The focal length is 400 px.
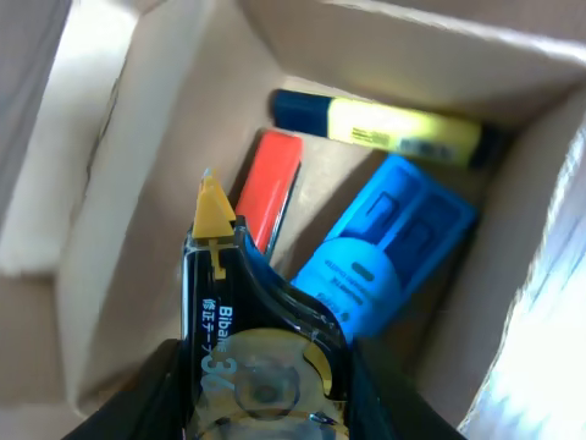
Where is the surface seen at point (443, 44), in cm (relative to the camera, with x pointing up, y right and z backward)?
(6.2, 5.2, -14.4)

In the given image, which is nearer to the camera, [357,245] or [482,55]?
[482,55]

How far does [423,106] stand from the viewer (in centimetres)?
20.8

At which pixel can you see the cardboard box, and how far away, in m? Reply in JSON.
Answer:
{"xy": [145, 194], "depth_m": 0.159}

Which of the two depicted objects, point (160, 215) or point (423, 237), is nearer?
point (160, 215)

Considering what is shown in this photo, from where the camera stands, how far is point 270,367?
0.256 ft

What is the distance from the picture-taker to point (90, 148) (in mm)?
258

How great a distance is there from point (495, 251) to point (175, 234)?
0.139 metres

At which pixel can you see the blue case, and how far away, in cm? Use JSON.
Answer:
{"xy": [390, 245], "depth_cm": 21.0}

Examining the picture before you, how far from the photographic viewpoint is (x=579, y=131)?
127 millimetres

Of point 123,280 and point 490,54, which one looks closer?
point 490,54

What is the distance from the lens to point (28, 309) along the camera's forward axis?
216 mm

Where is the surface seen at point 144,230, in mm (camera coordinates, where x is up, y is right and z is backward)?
(-4, -64, -166)

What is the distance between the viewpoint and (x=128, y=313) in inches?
6.93

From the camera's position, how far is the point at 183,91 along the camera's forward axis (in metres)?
0.155

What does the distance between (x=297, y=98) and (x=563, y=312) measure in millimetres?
178

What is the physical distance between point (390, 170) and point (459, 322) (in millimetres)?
82

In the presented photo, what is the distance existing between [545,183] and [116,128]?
0.671 ft

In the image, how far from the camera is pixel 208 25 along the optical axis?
15.3cm

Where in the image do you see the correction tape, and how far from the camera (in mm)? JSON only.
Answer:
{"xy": [230, 324], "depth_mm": 80}
